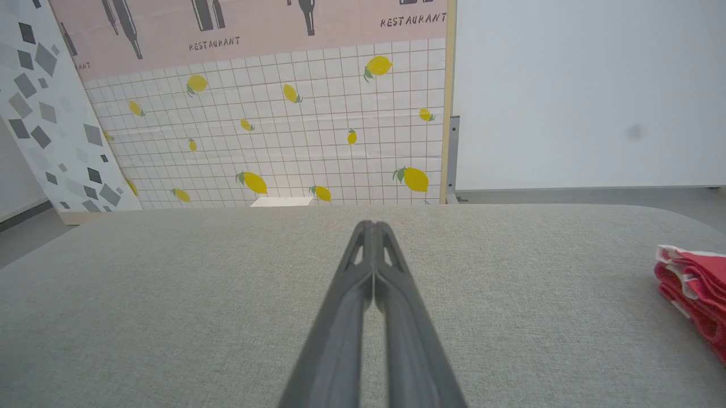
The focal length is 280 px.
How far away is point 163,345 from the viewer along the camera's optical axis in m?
0.241

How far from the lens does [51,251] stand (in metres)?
0.425

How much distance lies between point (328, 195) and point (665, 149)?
3.850 feet

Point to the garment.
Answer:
(695, 285)

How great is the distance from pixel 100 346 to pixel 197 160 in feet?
3.015

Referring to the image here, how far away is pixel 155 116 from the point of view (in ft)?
3.191

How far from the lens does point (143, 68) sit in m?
0.897

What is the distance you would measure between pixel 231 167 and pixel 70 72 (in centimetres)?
65.7

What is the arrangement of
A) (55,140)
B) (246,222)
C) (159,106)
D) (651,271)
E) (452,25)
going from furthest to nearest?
(55,140) > (159,106) > (452,25) > (246,222) > (651,271)

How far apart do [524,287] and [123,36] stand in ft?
4.114

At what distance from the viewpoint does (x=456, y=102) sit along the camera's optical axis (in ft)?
3.150

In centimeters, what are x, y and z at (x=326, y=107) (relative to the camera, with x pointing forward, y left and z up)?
(87.4, 11.3, 29.7)

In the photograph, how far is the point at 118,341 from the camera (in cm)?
24.9

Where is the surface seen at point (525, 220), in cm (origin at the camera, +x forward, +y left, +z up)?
(37.4, -21.8, -2.4)

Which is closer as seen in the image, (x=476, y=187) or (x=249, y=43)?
(x=249, y=43)

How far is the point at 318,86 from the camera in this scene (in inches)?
33.39

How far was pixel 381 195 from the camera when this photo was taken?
3.210 feet

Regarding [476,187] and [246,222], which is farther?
[476,187]
